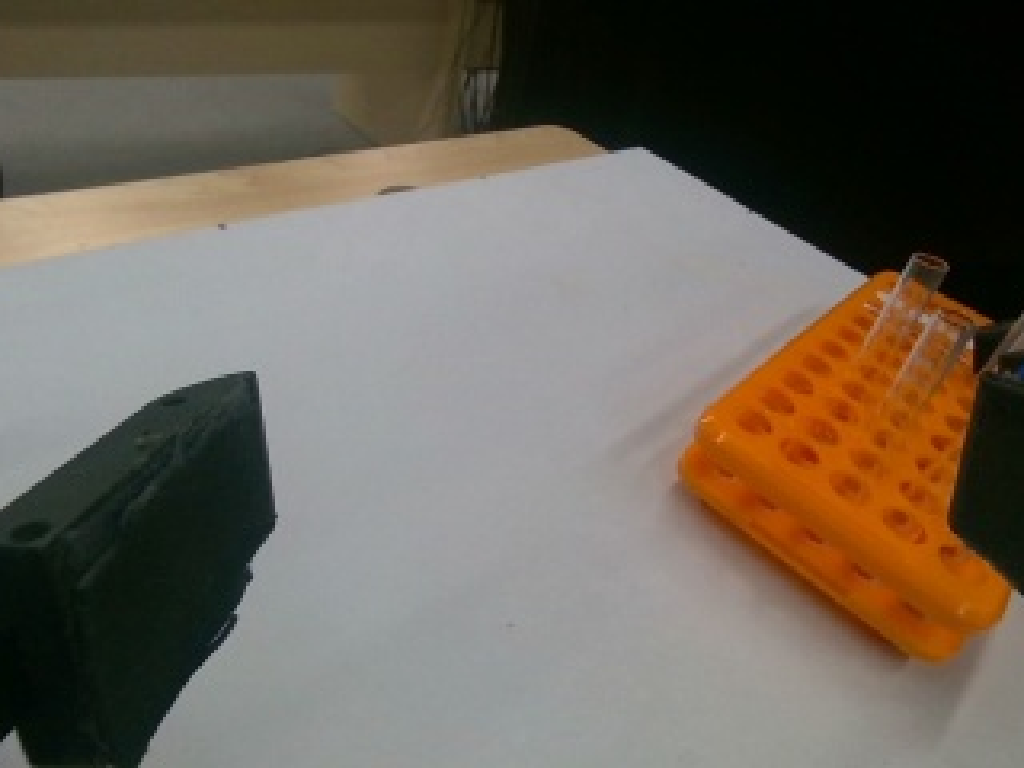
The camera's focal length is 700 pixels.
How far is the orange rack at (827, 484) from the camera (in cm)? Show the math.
Actual size ≈ 13.5 cm
Opposite edges: (772, 359), (999, 615)
Size in the image = √((999 - 772)² + (615 - 359)²) = 342 px
Depth = focal length · actual size / size in the image = 700 · 13.5 / 342 = 27.6 cm
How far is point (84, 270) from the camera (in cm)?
34.0
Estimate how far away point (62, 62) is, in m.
1.27
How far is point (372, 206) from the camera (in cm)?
45.3
